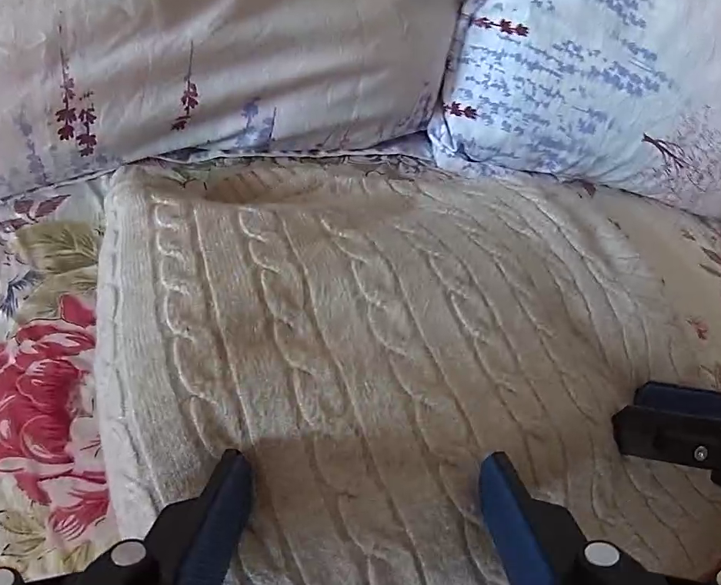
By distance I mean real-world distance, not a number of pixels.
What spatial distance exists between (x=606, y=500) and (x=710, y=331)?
0.738 ft

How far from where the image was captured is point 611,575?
0.060 meters

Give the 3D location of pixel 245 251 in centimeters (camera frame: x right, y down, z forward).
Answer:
(-3.8, -1.4, 15.5)

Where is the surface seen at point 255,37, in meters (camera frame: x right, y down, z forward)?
(-0.046, -0.115, 0.184)

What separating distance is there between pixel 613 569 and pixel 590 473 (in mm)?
78

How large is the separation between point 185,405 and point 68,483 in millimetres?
63

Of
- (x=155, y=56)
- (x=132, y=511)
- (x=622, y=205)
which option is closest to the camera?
(x=132, y=511)

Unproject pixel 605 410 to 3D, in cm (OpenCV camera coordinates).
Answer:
(9.0, 4.1, 15.1)

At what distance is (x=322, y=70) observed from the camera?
0.704 ft

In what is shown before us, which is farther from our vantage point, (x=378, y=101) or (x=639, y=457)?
(x=378, y=101)

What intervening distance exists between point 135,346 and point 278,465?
0.054 m

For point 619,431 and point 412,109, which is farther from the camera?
point 412,109

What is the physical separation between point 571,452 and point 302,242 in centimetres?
11.7

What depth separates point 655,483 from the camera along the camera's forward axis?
5.39 inches

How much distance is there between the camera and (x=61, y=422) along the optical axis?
0.138 m

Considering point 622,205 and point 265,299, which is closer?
point 265,299

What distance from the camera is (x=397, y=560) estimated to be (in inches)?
4.06

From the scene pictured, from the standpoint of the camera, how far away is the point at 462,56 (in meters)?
0.254

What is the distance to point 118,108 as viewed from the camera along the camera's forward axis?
0.556 feet

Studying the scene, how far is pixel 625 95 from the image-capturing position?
0.847 ft

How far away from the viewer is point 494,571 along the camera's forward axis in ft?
0.341

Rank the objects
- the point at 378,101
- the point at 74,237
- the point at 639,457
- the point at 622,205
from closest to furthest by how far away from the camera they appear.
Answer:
the point at 639,457 < the point at 74,237 < the point at 378,101 < the point at 622,205

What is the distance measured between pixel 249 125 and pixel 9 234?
0.430 ft
